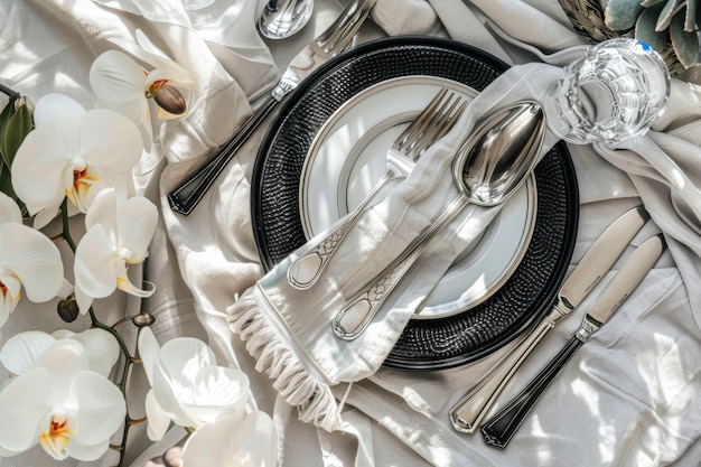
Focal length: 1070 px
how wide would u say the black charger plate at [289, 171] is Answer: 29.4cm
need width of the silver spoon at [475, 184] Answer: 4.7cm
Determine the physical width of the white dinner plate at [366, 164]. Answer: 21.2cm
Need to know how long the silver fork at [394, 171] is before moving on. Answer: 22.1cm
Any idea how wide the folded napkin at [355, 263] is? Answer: 10.6cm
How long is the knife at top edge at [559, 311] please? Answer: 25.7cm
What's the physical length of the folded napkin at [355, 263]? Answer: 36.4cm
